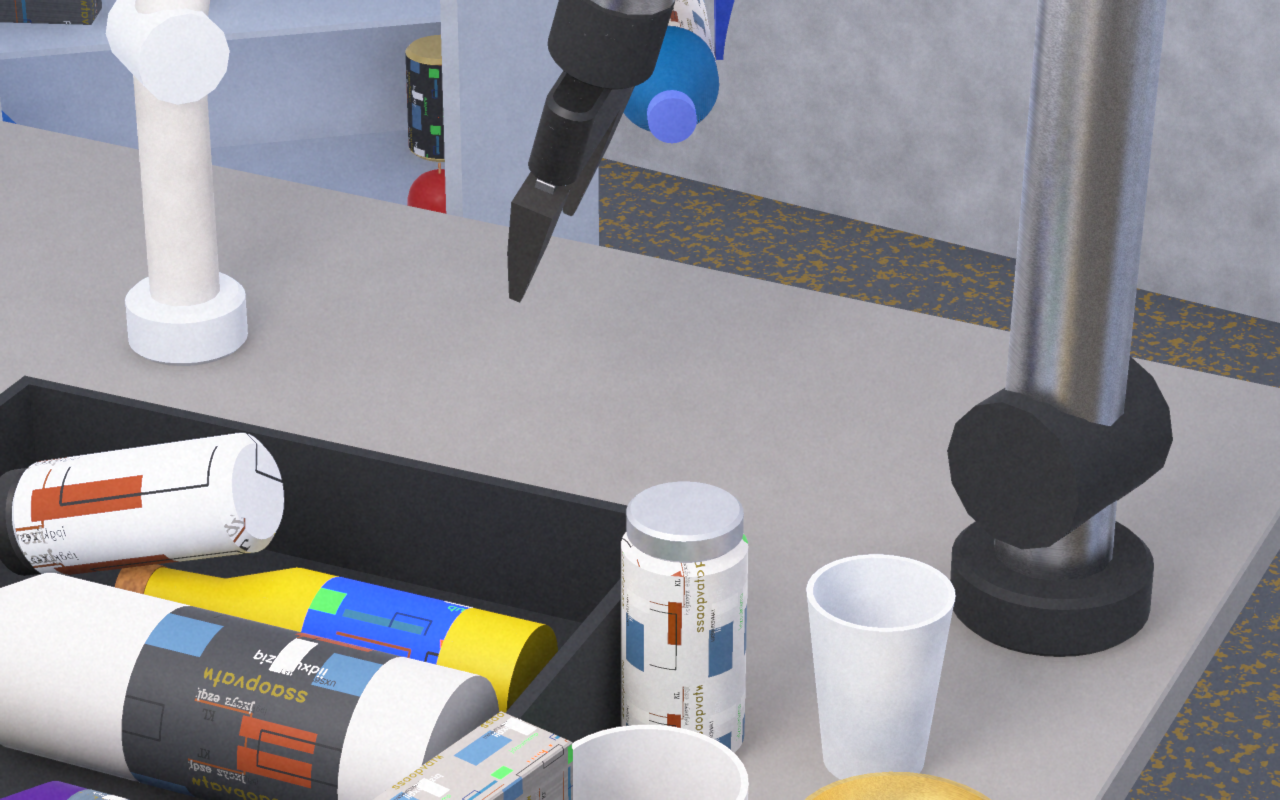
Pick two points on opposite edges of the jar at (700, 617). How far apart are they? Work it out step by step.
Actual span ~ 6.0 cm
Edge pixels: (621, 617), (746, 617)
Span in the image = 746 - 621 = 125 px
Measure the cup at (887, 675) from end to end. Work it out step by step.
Actual span ~ 10.5 cm
Edge pixels: (877, 555), (896, 771)
Span in the image = sqrt((896 - 877)**2 + (771 - 555)**2) = 217 px
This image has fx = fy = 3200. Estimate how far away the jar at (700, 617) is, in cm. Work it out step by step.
Depth = focal length * actual span / span in the image = 3200 * 6.0 / 125 = 153.6 cm
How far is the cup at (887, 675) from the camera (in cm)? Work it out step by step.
Depth = focal length * actual span / span in the image = 3200 * 10.5 / 217 = 154.8 cm
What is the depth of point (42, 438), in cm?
178.5
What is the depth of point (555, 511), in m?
1.663
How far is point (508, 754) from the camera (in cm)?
126.8
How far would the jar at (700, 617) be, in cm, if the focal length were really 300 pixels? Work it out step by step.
Depth = focal length * actual span / span in the image = 300 * 6.0 / 125 = 14.4 cm
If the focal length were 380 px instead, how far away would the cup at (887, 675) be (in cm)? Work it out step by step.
Depth = focal length * actual span / span in the image = 380 * 10.5 / 217 = 18.4 cm
